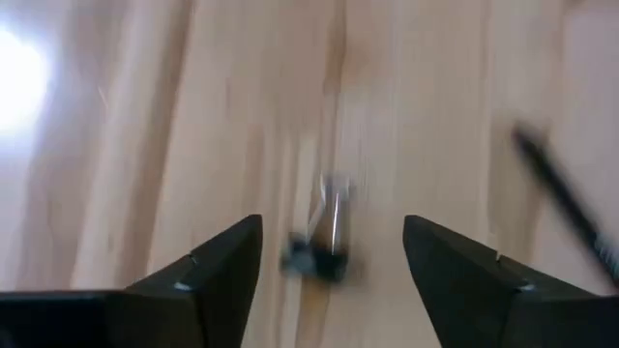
[request] If this photo were mirrored top-to-bottom, would the black pen at (566, 208) appear on the left or right of the tiny dark clip at (322, 246)?
[reply] Right
[request] To get closer to the black pen at (566, 208), which way should the gripper slide sideways in the camera's view, left or right?
[reply] Right
